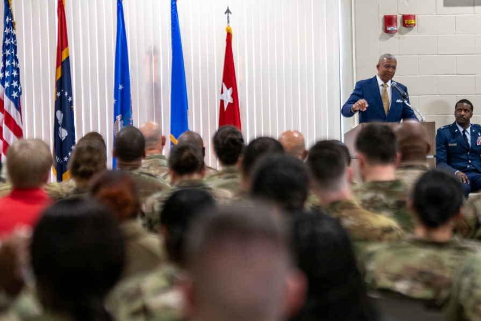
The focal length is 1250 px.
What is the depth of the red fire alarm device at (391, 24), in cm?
1443.7
